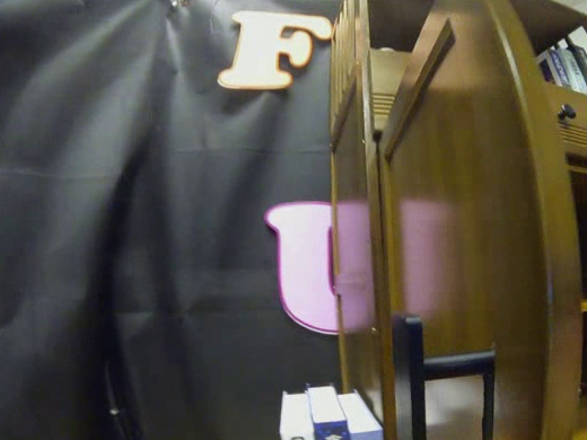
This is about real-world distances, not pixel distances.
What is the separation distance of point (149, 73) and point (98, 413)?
69.4cm

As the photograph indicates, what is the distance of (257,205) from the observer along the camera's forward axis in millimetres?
722

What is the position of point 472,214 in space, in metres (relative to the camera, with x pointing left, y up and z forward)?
(-0.094, 0.006, 0.176)

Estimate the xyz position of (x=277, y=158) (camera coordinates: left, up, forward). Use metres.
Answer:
(0.038, 0.146, 0.746)

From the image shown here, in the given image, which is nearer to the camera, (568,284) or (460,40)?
(568,284)

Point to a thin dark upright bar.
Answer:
(410,419)

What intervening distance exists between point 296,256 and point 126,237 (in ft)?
1.07

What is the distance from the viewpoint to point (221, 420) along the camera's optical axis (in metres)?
0.62

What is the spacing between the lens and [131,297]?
0.56 m

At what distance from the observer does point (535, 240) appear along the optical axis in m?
0.12

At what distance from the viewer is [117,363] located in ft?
1.65

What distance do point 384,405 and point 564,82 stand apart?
761 millimetres

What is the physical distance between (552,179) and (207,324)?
653 mm

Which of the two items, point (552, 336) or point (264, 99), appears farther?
point (264, 99)

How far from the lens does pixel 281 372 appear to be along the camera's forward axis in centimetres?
66.1

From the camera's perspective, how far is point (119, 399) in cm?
48.3

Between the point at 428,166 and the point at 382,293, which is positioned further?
the point at 382,293

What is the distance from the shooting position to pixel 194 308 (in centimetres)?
66.0
